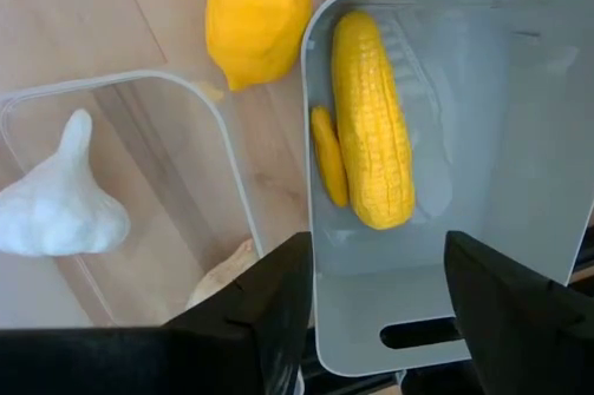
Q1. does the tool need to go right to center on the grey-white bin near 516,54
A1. Yep.

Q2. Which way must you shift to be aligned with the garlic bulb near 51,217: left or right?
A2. Left.

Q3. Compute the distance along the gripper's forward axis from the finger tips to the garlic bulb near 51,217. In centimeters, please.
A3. Around 5.9 centimeters.

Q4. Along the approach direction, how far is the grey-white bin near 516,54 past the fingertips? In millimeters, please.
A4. Around 133 millimeters.

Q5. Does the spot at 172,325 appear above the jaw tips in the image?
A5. Nope.

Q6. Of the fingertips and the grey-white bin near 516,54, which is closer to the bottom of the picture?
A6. The fingertips.

